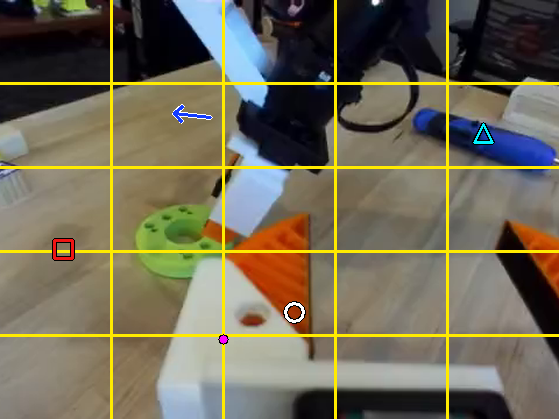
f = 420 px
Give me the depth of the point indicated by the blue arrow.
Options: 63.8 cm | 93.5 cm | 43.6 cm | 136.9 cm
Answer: 63.8 cm
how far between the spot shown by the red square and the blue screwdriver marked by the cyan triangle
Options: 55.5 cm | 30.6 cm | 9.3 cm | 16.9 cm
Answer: 55.5 cm
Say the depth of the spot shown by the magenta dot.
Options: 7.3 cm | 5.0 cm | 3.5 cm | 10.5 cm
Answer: 10.5 cm
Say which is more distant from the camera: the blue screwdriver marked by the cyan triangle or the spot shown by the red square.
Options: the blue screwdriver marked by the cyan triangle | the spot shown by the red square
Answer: the blue screwdriver marked by the cyan triangle
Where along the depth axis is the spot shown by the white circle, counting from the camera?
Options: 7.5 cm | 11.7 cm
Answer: 11.7 cm
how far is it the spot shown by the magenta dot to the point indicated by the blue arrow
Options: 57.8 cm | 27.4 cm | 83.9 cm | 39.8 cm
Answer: 57.8 cm
